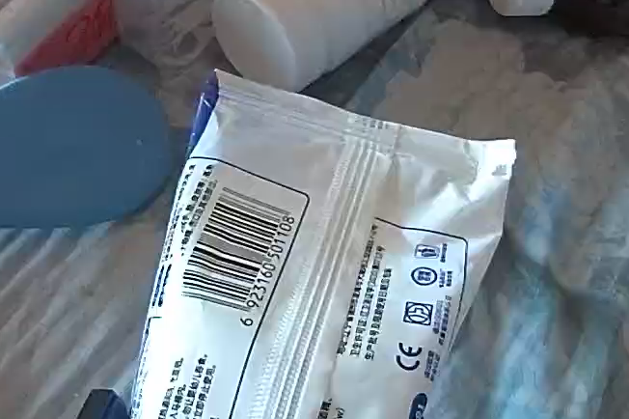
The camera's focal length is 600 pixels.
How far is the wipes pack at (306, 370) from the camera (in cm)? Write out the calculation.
True span ~ 5.3 cm
Opposite edges: (142, 337), (424, 395)
Span in the image = sqrt((424 - 142)**2 + (395 - 337)**2) = 288 px
Depth = focal length * true span / span in the image = 600 * 5.3 / 288 = 11.0 cm
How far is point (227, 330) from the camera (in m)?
0.11
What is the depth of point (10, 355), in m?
0.16
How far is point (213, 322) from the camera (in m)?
0.11
